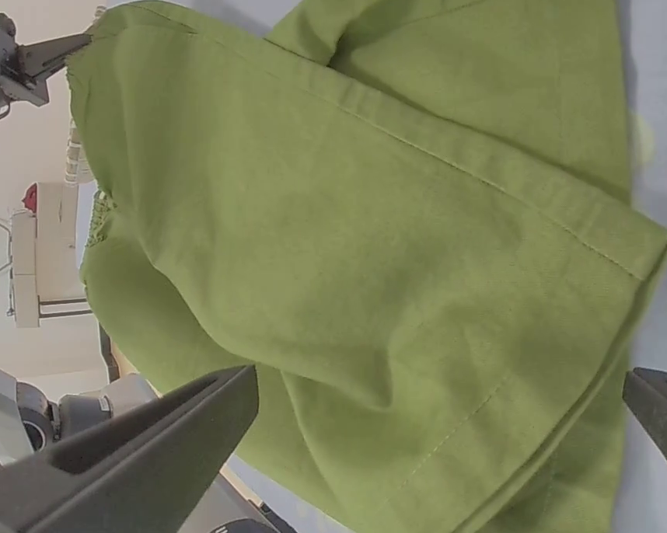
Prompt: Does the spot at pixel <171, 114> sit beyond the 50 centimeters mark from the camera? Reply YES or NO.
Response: NO

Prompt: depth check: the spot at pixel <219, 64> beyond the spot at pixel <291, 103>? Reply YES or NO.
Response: YES

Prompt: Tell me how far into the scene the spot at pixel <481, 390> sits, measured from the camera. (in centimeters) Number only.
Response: 11.7

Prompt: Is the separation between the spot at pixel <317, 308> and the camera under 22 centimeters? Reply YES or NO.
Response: YES

